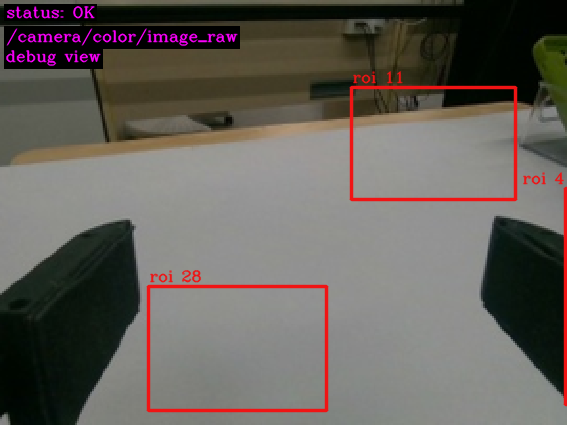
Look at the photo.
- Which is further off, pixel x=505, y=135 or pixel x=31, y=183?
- pixel x=505, y=135
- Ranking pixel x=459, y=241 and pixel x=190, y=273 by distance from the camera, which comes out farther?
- pixel x=459, y=241
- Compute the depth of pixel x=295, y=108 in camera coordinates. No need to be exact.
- about 64 inches
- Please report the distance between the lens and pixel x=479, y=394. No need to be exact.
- about 7 inches
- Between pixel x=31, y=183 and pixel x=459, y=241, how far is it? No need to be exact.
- about 15 inches
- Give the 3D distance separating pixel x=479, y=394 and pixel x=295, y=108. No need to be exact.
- about 60 inches
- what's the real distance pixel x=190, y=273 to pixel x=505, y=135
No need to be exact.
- about 17 inches
